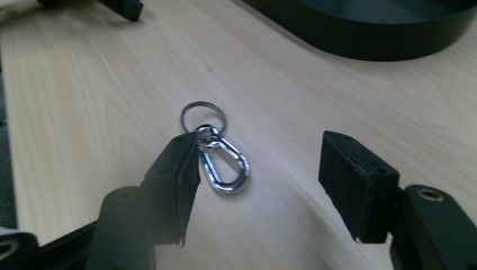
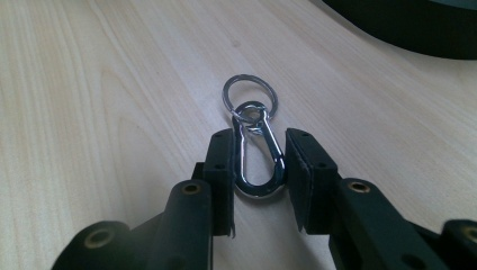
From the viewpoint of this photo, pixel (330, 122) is 4.9 inches away.
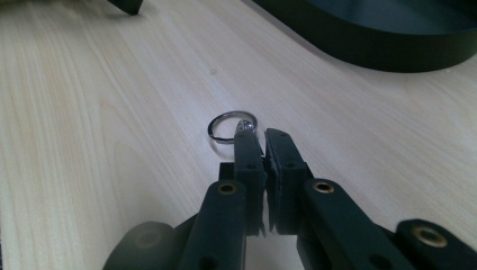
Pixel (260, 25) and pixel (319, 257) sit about 7.5 inches from each other.
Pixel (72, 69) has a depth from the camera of 7.7 inches.
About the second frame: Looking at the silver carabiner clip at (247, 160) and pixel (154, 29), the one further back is pixel (154, 29).
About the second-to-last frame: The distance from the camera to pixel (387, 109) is 5.0 inches.
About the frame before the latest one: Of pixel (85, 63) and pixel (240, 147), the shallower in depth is pixel (240, 147).
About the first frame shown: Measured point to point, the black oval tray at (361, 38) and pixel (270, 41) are 2.8 inches apart.
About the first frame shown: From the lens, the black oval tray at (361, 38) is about 6.5 inches away.
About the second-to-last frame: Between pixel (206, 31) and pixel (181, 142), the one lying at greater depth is pixel (206, 31).
